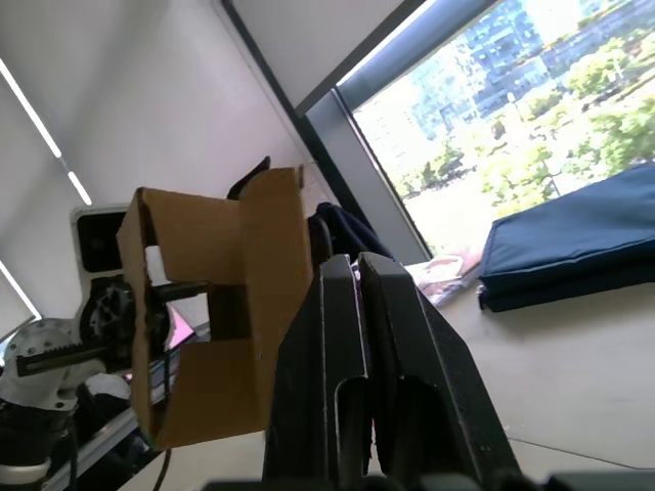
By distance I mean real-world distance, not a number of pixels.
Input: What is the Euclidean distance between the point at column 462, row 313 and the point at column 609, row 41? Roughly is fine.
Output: 34 inches
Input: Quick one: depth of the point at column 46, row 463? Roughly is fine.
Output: 14 inches
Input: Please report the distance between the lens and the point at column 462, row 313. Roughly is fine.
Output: 23 inches
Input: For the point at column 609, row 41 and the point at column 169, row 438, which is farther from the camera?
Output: The point at column 609, row 41
